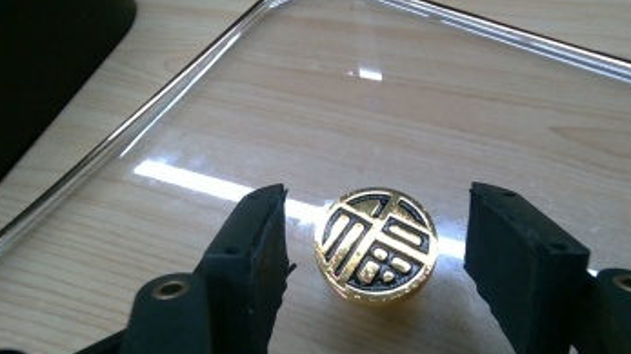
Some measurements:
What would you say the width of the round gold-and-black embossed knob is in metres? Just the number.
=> 0.027
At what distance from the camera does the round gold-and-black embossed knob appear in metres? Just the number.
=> 0.089
